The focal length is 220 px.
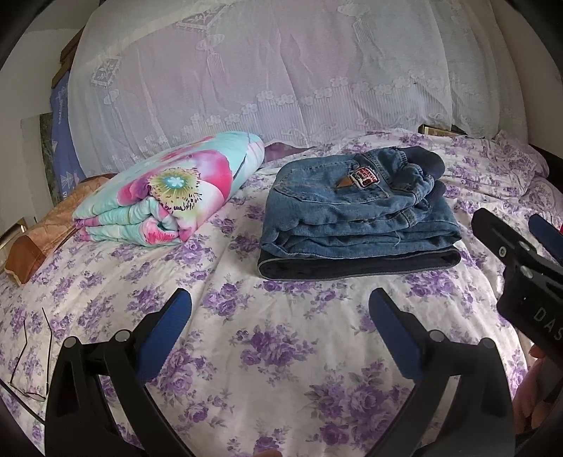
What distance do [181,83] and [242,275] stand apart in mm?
656

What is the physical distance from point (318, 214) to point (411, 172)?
0.13m

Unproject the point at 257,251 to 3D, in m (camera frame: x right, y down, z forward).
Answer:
(-0.030, 0.027, 0.282)

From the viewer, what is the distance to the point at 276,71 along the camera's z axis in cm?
49.9

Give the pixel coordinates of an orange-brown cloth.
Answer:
(46,236)

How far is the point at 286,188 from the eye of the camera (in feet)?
0.86

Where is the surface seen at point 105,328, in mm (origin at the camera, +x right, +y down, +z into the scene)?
(-193, 108, 163)

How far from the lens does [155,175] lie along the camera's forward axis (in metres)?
0.30

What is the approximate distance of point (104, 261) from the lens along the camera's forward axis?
0.28 m

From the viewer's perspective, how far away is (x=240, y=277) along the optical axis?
241mm

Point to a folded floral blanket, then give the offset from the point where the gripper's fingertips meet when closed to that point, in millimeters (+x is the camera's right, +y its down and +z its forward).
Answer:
(169, 197), offset (-160, -84, 153)

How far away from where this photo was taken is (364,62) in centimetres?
42.0

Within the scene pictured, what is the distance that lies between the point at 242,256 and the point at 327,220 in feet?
0.40

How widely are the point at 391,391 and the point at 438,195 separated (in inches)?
8.67

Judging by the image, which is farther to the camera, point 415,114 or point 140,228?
point 415,114

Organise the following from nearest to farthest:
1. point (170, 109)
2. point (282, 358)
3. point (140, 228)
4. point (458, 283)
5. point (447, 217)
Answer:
point (282, 358), point (458, 283), point (447, 217), point (140, 228), point (170, 109)

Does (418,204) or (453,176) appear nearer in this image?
(418,204)

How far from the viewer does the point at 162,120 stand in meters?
0.60

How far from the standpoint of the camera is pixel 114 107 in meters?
0.55
